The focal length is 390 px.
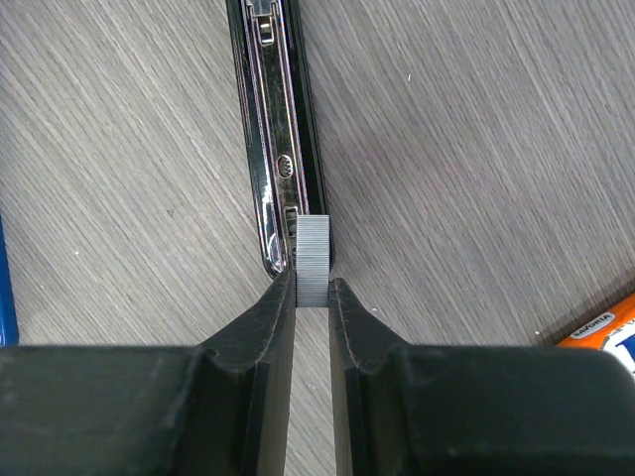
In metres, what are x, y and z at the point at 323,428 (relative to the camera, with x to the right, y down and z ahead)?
(0.003, 0.107, 0.217)

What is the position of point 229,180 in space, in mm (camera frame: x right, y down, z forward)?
(-44, -28, 190)

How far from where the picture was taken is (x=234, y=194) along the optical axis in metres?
0.191

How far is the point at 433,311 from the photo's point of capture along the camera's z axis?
20.8cm

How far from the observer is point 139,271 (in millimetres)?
195

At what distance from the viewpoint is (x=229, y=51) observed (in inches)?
7.07

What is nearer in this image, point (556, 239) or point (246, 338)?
point (246, 338)

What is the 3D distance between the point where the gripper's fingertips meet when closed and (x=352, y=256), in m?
0.055

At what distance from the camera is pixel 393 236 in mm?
199

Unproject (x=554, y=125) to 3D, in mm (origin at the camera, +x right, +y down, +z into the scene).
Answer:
(119, -57, 194)

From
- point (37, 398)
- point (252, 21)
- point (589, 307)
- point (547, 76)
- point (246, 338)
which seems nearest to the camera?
point (37, 398)

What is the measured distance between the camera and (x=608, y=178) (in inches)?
7.89

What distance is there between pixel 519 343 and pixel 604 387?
0.680 feet

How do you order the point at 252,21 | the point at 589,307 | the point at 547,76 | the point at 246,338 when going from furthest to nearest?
the point at 589,307
the point at 547,76
the point at 252,21
the point at 246,338

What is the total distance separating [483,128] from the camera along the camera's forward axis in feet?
0.631

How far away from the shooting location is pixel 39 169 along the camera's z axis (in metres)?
0.184

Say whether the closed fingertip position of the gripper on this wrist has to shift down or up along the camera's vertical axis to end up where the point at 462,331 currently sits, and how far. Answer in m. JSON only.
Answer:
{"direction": "down", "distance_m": 0.033}

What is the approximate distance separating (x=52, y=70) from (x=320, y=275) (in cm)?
15.7

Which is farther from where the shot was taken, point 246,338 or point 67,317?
point 67,317

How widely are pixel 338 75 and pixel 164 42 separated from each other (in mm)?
82

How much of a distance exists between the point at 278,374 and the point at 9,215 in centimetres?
18.1

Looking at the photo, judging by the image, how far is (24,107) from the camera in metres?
0.179

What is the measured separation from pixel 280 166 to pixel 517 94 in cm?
12.2

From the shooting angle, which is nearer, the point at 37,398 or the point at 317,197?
the point at 37,398

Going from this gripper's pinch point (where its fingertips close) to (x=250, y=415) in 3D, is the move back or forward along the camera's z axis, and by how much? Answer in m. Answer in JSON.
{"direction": "back", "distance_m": 0.095}

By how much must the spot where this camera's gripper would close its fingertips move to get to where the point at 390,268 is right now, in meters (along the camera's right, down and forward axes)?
(0.040, -0.002, 0.053)

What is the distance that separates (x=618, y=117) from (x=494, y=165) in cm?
6.8
